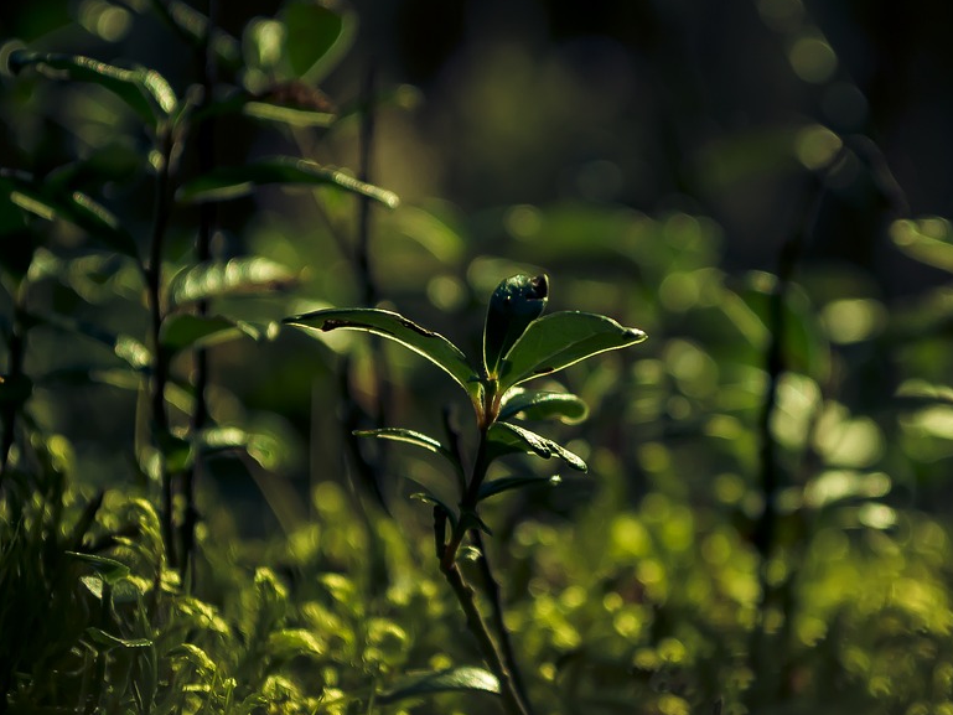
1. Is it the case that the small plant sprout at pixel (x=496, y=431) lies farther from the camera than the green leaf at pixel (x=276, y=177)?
No.
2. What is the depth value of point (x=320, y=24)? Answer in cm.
Approximately 19.8 centimeters.
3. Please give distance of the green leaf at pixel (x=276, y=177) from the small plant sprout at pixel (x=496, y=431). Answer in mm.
Straight line: 59 millimeters.
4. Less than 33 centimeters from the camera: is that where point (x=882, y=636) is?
Yes.
